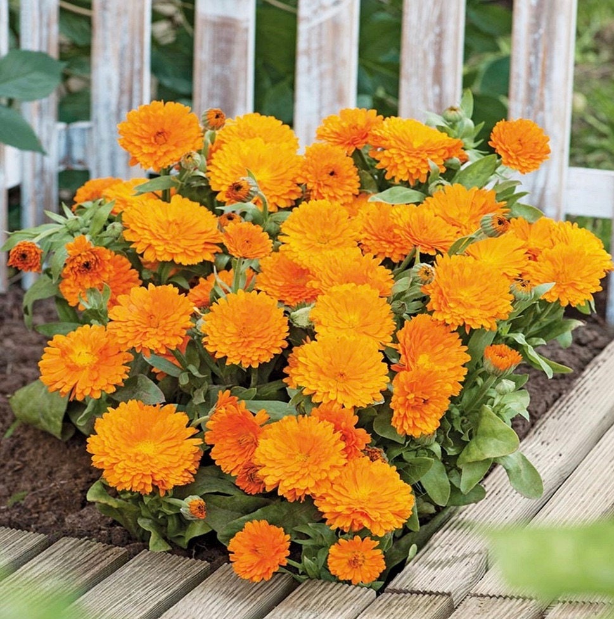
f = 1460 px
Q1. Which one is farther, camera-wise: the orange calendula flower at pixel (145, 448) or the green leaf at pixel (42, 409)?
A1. the green leaf

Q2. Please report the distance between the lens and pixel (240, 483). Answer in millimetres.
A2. 897 mm

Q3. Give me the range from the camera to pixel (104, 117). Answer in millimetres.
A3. 1405 mm

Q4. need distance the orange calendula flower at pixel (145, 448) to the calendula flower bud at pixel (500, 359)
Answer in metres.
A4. 0.222 m

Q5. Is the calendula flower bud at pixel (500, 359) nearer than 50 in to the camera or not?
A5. yes

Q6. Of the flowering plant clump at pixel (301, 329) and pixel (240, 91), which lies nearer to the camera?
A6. the flowering plant clump at pixel (301, 329)

